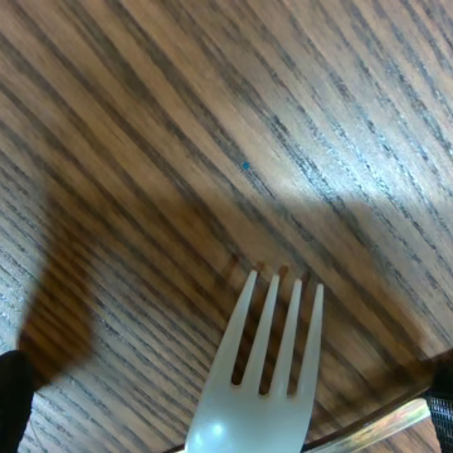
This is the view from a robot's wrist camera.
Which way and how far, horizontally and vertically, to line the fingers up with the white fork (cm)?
right 0.4 cm / down 1.3 cm
